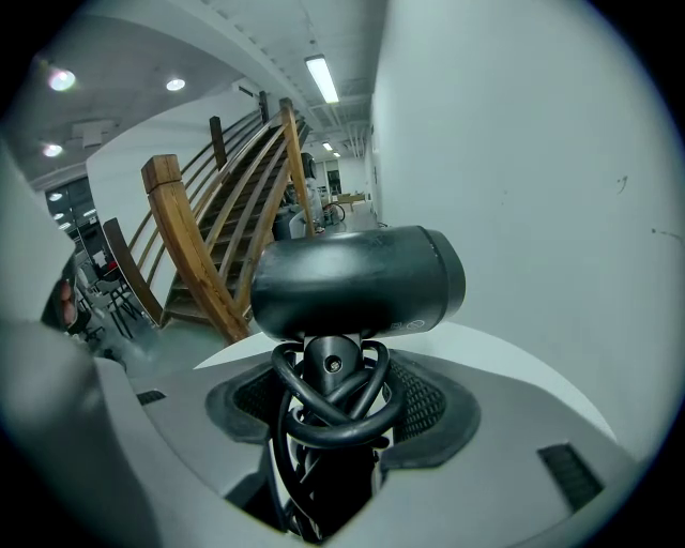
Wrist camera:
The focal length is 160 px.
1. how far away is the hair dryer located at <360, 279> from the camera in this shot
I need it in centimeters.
8.5
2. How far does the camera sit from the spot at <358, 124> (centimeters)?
275.8
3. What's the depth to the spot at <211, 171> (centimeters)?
192.5
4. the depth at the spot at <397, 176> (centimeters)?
119.4
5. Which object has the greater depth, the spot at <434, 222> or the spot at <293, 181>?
spot at <293, 181>
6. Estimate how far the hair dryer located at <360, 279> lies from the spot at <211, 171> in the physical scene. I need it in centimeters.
324.4
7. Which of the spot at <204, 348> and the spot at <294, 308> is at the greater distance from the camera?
spot at <204, 348>
